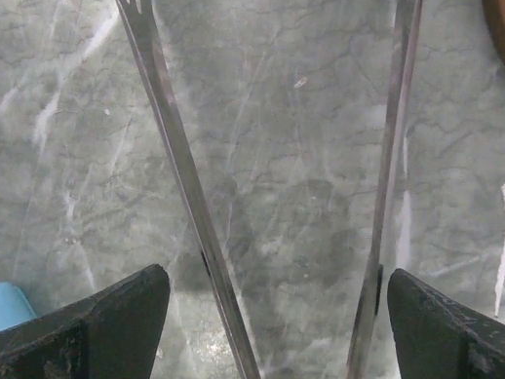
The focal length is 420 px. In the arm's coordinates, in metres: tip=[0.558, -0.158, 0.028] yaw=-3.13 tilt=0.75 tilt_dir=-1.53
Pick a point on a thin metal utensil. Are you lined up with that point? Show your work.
Thin metal utensil: at (137, 16)
Spot straight below the gripper: (279, 264)
Offset right in the picture ≈ -0.051 m
Offset up in the picture ≈ 0.093 m
Picture right, in the arm's axes = (cos(yaw), sin(yaw)) = (cos(-3.13), sin(-3.13)) = (-1.000, -0.012)
Picture up, in the arm's axes = (-sin(yaw), cos(yaw)) = (0.012, -1.000)
Move = offset right × picture right + offset up × picture up = -0.051 × (-1.000, -0.012) + 0.093 × (0.012, -1.000) = (0.052, -0.092) m
Goal = tip + move = (0.558, -0.158) + (0.052, -0.092) = (0.610, -0.250) m
Distance to move = √(0.052² + (-0.092)²) = 0.106 m
Lined up (within 0.02 m)? 0.106 ≥ 0.02, so no
